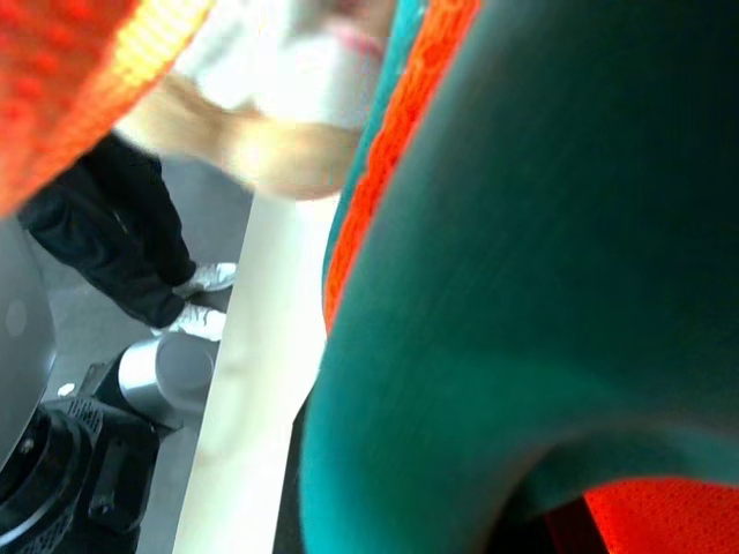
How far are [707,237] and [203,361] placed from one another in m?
0.396

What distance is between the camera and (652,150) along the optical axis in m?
0.049

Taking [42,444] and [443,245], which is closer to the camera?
[443,245]

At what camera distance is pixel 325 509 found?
60 millimetres

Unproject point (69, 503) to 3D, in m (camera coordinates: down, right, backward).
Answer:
(0.119, -0.153, -0.236)

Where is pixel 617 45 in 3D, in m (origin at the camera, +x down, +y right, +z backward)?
(-0.024, 0.026, -0.047)

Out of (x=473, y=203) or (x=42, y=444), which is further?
(x=42, y=444)

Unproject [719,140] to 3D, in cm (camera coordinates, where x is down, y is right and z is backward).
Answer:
(-1.4, 3.7, -4.7)

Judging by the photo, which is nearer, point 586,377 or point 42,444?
point 586,377

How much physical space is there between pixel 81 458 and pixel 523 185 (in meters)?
0.283

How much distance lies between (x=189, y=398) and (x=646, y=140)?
37.5 centimetres

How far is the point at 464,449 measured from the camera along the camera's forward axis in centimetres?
5.5

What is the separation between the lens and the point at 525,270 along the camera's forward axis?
5.1cm

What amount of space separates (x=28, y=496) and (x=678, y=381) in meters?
0.278

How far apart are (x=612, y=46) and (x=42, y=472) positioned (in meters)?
0.284

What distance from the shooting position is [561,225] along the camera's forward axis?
51 mm

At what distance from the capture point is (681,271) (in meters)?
0.048

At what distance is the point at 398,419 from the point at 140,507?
0.971 feet

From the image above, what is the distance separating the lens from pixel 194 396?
37.1cm

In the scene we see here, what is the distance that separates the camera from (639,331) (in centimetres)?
5.1

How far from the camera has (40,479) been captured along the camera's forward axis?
22.4 centimetres
